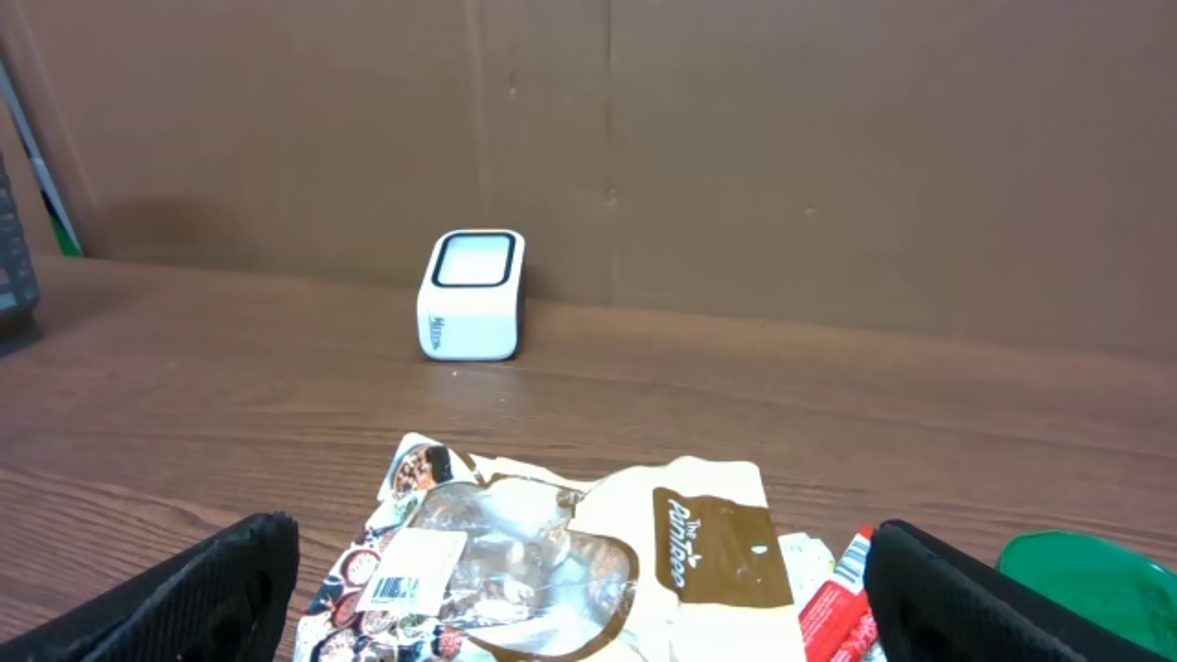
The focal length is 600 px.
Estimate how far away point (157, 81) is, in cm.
72.5
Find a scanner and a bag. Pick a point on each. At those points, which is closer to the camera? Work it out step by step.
Scanner: pixel (473, 296), depth ~ 52.6 cm
Bag: pixel (554, 559), depth ~ 30.2 cm
Comparison: 30.2 < 52.6
Answer: bag
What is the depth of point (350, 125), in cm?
66.7
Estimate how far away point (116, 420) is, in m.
0.467
